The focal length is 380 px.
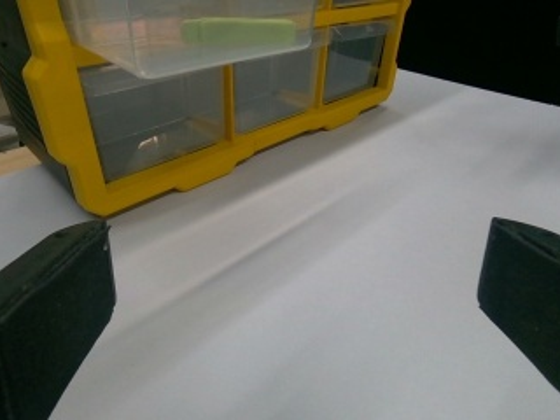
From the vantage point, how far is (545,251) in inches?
2.71

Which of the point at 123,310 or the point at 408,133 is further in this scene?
the point at 408,133

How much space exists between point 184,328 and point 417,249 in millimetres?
164

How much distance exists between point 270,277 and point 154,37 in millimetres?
147

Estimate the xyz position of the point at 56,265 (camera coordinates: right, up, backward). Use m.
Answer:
(-0.042, -0.010, -0.069)

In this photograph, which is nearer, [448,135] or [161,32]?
[161,32]

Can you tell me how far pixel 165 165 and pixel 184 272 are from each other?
9.9 cm

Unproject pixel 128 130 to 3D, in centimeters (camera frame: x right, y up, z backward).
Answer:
(-10.8, 5.7, -26.3)

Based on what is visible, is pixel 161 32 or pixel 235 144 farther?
pixel 235 144

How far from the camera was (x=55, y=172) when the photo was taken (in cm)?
28.0

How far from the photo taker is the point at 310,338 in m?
0.202

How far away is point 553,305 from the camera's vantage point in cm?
6.8

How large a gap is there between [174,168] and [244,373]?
17.1cm

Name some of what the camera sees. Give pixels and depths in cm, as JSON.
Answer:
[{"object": "pulled-out drawer", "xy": [174, 35], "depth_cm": 16.8}]

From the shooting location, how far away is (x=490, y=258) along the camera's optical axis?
0.081 metres

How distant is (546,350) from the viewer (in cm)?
7.2

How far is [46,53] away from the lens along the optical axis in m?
0.193

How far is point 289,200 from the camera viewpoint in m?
0.308
